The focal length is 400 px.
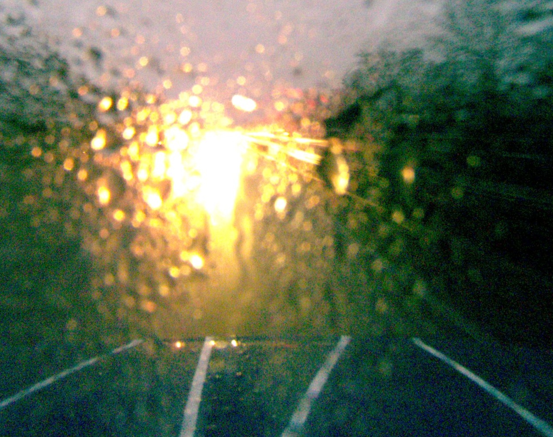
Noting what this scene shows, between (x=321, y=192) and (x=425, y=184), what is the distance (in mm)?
2568

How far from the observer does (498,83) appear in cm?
3035

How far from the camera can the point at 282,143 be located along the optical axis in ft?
74.6

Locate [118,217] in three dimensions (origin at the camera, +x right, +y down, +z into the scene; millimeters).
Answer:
(-3152, 6, 7755)

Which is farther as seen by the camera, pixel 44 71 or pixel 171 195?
pixel 44 71

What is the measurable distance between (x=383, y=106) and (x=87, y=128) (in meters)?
34.3

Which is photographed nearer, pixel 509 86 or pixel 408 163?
pixel 408 163

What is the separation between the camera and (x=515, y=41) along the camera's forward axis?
26764 mm

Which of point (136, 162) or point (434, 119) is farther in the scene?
point (434, 119)

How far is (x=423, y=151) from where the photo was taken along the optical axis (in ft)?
29.2

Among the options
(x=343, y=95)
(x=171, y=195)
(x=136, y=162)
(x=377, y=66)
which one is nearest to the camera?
(x=171, y=195)

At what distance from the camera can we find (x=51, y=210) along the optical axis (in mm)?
8393

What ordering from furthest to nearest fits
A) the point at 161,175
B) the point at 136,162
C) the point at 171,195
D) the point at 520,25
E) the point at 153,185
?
the point at 520,25 > the point at 136,162 > the point at 161,175 > the point at 153,185 > the point at 171,195

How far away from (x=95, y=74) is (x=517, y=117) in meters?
33.7

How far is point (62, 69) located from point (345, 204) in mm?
32206

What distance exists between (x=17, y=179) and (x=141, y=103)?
167ft

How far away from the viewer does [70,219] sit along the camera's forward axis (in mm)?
7564

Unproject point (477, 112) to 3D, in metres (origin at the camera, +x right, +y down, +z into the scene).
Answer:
(15.39, -8.49, 33.39)

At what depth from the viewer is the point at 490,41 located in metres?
28.8

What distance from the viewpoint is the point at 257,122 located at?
2408 inches

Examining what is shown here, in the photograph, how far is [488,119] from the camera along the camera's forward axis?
1241 inches

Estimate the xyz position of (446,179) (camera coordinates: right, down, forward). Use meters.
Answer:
(3.05, -0.79, 8.04)

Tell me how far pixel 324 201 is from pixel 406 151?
209cm
